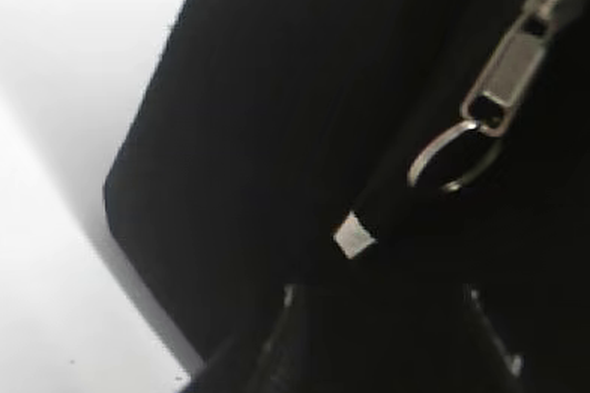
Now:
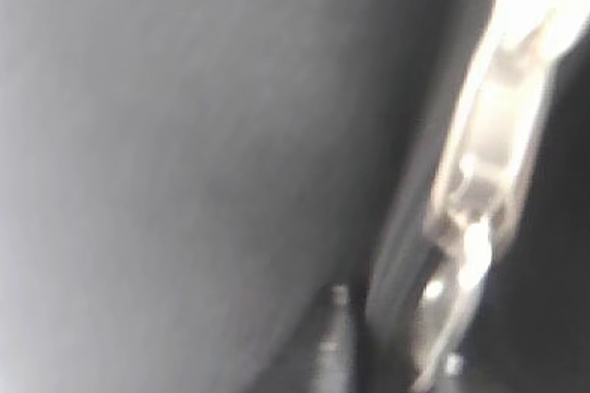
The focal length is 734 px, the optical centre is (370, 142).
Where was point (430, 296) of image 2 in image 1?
moved
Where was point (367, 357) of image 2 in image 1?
on the gripper
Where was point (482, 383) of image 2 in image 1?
on the gripper
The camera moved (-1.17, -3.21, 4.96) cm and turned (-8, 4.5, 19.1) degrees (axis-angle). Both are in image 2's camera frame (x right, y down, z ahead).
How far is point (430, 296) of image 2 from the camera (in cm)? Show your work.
In image 1: it moved, so can't triangulate
Depth by eye ≈ 9.6 cm
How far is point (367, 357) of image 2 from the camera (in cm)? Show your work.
In image 1: it moves with the camera, so can't triangulate
Depth by eye ≈ 9.8 cm
